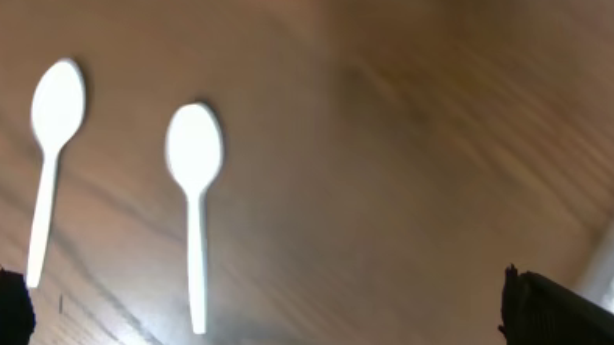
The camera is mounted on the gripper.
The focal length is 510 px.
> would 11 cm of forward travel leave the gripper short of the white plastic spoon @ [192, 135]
Yes
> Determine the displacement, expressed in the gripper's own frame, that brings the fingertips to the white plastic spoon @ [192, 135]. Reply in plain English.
In the end effector's own frame, reaching the white plastic spoon @ [192, 135] takes a move of 5.2 cm left, 10.6 cm down and 26.9 cm forward.
